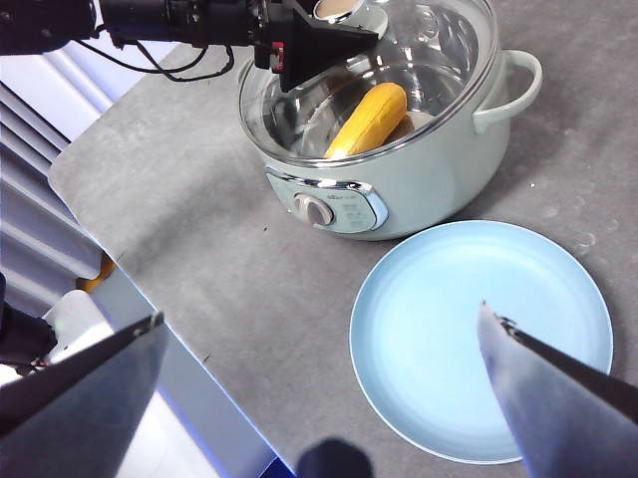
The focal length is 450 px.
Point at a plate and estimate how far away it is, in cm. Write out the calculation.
Position in the image: (417, 360)
Edge pixels: (385, 421), (563, 249)
Size in the image = sqrt((563 - 385)^2 + (421 - 249)^2) = 248 px
Physical size ≈ 20.1 cm
Distance = focal length * physical size / size in the image = 450 * 20.1 / 248 = 36.5 cm
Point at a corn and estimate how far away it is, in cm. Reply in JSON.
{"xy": [382, 109], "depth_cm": 44.6}
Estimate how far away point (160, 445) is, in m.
0.439
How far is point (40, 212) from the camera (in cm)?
145.2
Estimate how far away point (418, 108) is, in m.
0.492
